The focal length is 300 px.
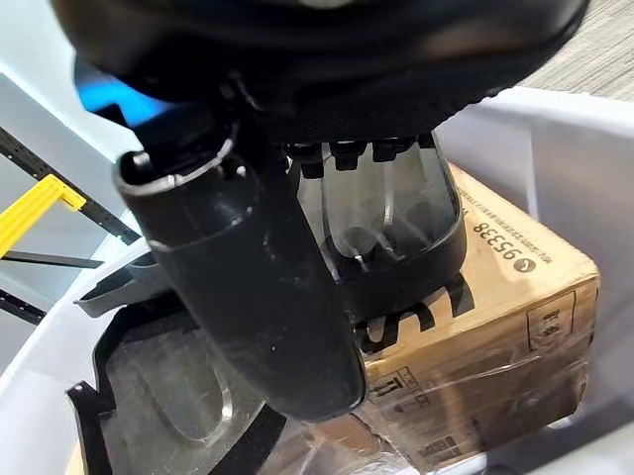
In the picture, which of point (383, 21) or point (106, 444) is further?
point (106, 444)

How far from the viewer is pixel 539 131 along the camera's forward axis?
137 mm

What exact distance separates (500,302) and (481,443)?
0.105 m

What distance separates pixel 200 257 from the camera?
6.1 cm

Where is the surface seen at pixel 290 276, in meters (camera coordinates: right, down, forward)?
(-0.006, 0.007, 0.068)

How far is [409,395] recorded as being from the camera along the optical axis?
0.467 feet

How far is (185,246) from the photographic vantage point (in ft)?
0.197

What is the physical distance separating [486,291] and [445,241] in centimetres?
3.3

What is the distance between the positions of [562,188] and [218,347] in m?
0.158

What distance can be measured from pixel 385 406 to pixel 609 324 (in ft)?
0.361

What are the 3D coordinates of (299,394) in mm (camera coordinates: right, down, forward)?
(-4, 39, 79)

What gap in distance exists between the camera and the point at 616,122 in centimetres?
10.6

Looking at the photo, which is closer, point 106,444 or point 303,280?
point 303,280

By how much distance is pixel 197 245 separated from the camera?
60 mm

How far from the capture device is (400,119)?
0.063m

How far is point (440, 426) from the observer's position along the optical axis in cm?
16.0

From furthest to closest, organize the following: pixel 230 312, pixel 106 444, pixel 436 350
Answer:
pixel 106 444
pixel 436 350
pixel 230 312

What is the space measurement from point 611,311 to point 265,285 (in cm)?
15.9

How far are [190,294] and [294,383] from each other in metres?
0.035

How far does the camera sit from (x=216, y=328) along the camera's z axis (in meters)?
0.070

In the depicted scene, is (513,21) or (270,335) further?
(270,335)

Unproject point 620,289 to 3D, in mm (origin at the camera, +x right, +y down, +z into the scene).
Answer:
(128, 18, 124)

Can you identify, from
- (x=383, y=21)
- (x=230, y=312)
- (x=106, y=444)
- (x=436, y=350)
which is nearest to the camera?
(x=383, y=21)
